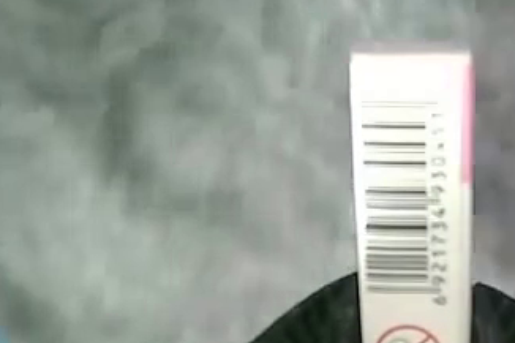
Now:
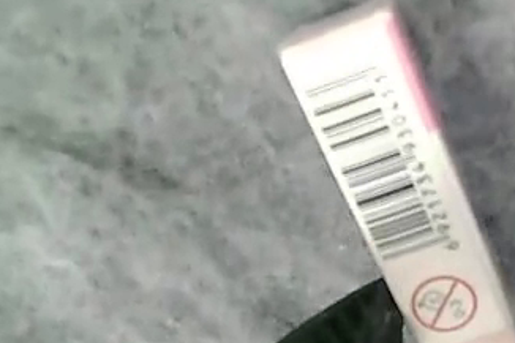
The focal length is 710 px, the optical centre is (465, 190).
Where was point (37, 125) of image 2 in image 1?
out of view
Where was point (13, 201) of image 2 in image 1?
out of view
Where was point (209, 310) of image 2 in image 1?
out of view
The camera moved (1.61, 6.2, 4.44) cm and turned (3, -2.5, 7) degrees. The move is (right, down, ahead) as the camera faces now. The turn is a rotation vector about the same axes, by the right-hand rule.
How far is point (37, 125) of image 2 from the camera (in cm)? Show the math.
Same point in image 1: out of view, so can't triangulate
Depth ~ 11.7 cm
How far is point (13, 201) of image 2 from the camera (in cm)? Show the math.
Same point in image 1: out of view, so can't triangulate
Depth ~ 12.3 cm
